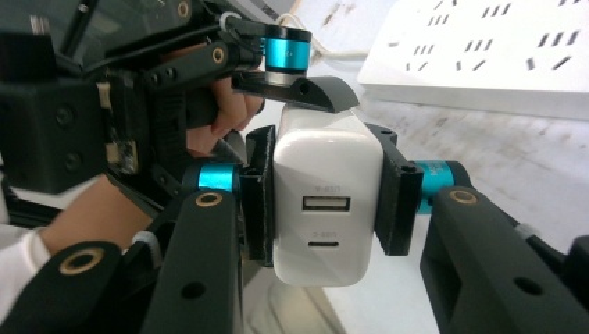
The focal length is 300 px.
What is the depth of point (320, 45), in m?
0.413
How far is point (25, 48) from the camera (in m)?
0.107
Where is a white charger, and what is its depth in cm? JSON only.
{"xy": [328, 150], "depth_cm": 7.8}
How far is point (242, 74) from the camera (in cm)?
10.6
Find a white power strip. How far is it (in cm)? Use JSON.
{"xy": [492, 54], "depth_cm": 18.3}
